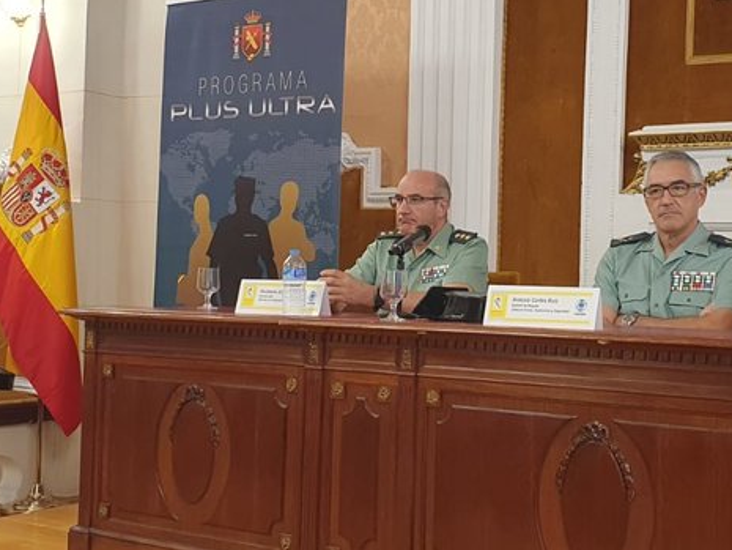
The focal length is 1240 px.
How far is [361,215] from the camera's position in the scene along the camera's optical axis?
487 cm

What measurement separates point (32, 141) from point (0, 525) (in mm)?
1455

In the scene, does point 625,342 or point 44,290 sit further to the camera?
point 44,290

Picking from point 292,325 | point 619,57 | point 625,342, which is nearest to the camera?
point 625,342

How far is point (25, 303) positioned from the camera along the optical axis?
14.9ft

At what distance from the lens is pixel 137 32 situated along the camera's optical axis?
506cm

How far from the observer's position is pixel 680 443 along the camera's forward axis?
2370 mm

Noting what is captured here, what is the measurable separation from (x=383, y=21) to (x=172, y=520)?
2.42 metres

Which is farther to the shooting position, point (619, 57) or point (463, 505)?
point (619, 57)

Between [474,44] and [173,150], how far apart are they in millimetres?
1203

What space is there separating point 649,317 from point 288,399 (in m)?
0.96

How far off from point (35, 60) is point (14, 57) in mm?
507

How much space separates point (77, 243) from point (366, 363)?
2407mm

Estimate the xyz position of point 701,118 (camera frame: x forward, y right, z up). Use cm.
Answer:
(415, 114, 53)

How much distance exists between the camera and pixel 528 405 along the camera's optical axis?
258 cm

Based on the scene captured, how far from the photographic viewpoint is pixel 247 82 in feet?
14.8

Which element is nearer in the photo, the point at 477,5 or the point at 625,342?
the point at 625,342

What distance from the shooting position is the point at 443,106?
4.68m

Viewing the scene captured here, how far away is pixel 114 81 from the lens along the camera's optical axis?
5.05 meters

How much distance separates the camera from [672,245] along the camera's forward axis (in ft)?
10.5

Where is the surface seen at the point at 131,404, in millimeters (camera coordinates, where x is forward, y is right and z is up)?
(3278, -613, -337)

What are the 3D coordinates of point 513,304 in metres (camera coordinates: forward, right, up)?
(2.70, 0.33, -0.07)

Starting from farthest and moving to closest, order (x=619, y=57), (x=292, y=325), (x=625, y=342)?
(x=619, y=57)
(x=292, y=325)
(x=625, y=342)
